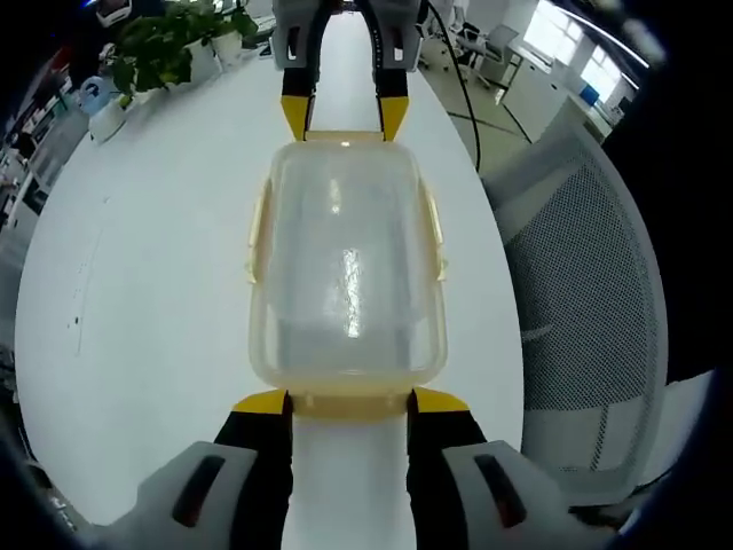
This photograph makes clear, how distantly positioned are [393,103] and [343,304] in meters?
0.15

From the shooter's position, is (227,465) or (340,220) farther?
(340,220)

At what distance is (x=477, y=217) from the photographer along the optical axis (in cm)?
26.5

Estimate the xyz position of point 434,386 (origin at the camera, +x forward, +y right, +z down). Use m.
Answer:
(0.196, 0.067, 0.099)

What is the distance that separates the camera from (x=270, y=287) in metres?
0.17

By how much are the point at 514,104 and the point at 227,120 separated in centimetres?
320.8

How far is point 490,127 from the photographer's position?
1.73 metres

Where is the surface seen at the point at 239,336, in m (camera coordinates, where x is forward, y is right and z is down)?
(0.194, -0.107, 0.053)

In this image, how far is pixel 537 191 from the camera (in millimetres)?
237

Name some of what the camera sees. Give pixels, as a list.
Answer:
- clear plastic food container (344, 275)
- grey mesh chair (584, 298)
- white table (138, 287)

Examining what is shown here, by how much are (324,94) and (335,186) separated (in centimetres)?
27.2

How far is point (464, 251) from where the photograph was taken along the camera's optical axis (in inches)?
9.68

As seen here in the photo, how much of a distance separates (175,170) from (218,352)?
0.881 ft

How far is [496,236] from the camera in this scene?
0.26 meters

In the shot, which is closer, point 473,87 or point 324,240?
point 324,240

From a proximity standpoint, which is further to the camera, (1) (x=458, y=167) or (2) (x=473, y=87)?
(2) (x=473, y=87)

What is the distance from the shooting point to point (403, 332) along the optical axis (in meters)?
0.17

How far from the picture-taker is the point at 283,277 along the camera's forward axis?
171 millimetres
